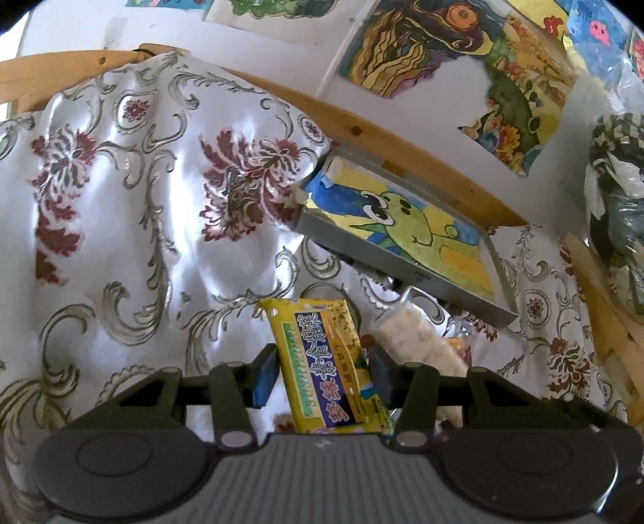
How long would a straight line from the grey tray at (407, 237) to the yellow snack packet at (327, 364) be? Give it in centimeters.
Roughly 36.6 cm.
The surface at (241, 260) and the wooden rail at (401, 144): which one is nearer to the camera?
The surface at (241, 260).
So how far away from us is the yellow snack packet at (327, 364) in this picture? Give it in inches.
Roughly 5.7 in.
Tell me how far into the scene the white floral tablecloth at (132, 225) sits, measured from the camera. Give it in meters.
Roughly 0.236 m.
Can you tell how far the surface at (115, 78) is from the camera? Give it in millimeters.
Roughly 239 mm.
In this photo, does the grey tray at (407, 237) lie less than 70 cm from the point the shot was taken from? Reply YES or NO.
YES.
